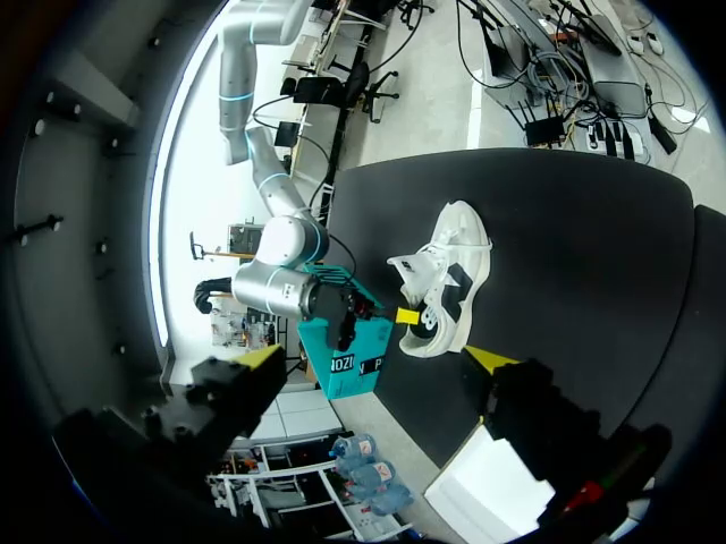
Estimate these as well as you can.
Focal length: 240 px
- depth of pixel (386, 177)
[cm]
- 69cm.
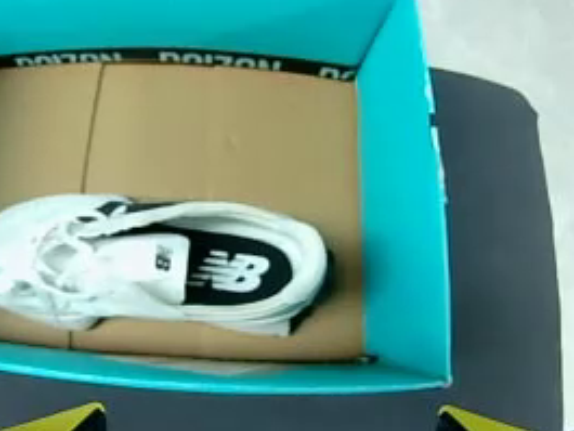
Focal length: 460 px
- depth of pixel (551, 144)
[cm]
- 141cm.
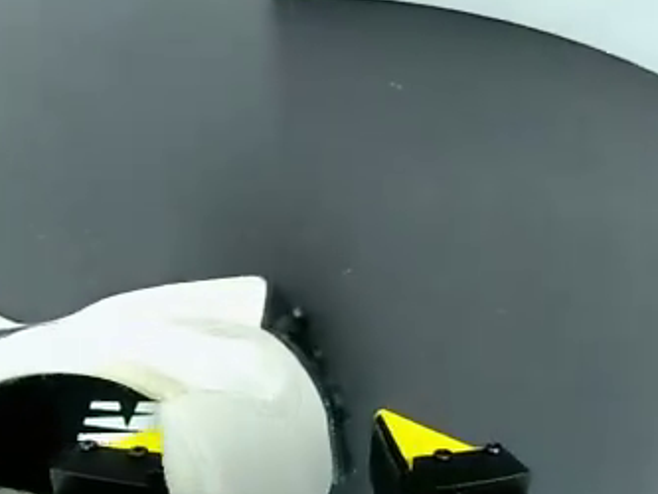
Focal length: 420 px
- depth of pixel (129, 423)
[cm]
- 12cm.
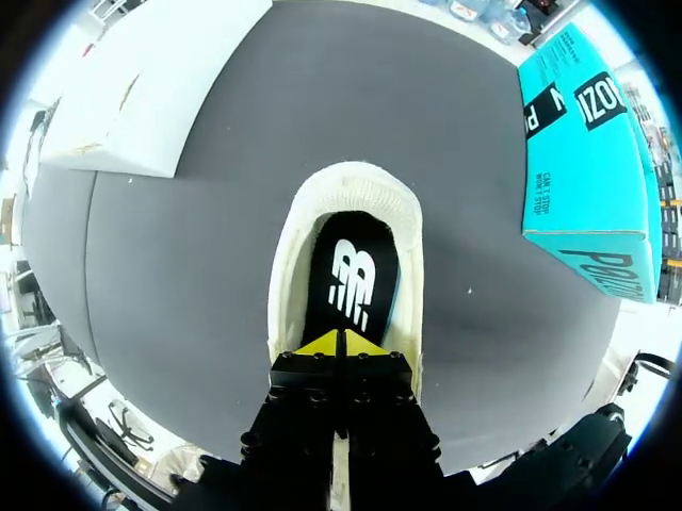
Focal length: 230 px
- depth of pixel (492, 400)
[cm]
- 20cm.
